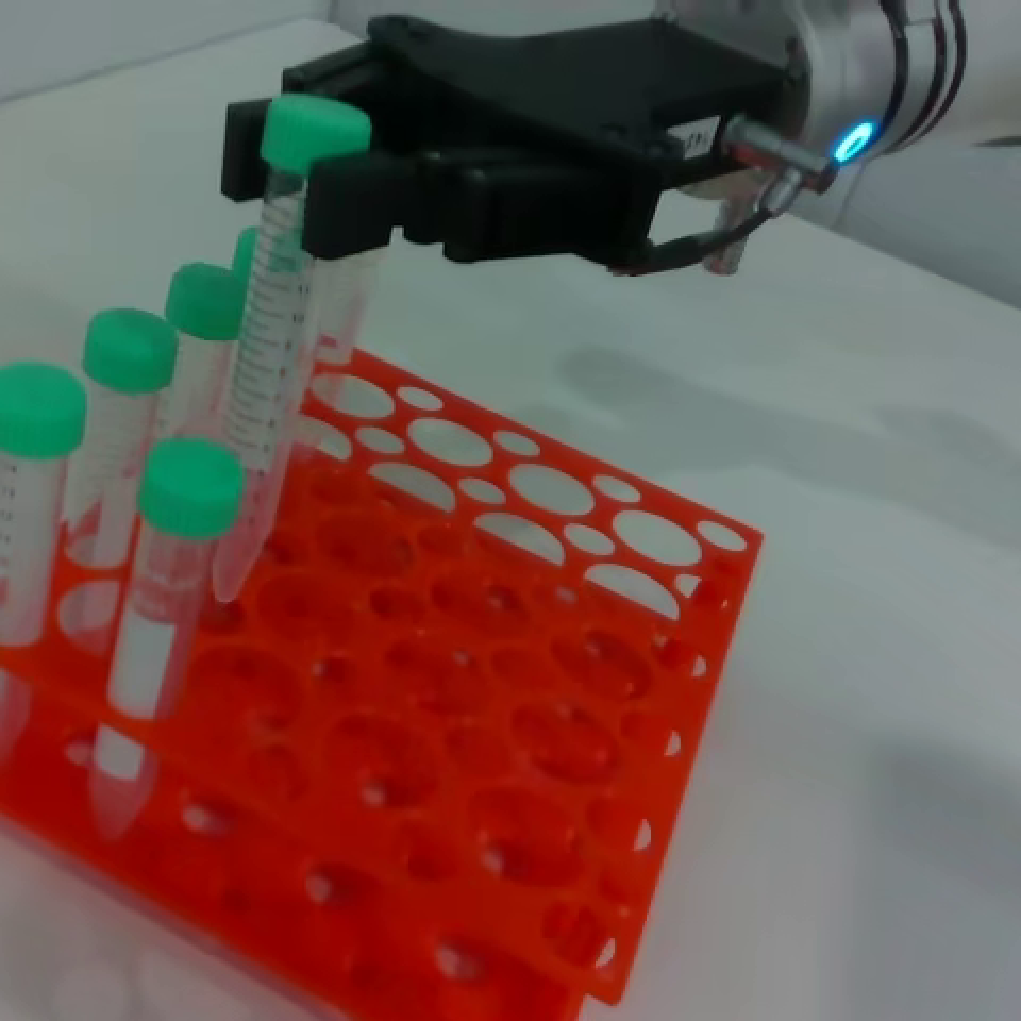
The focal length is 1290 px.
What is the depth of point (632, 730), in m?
0.34
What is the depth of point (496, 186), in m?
0.27
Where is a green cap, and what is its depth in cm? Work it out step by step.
Pixel: (35, 403)
Opposite edges: (35, 362), (35, 458)
Apparent size = 458 − 362 = 96 px
Physical size ≈ 2.1 cm
Distance from the camera = focal length × physical size ÷ apparent size = 1290 × 2.1 ÷ 96 = 28.2 cm
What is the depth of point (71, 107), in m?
0.69
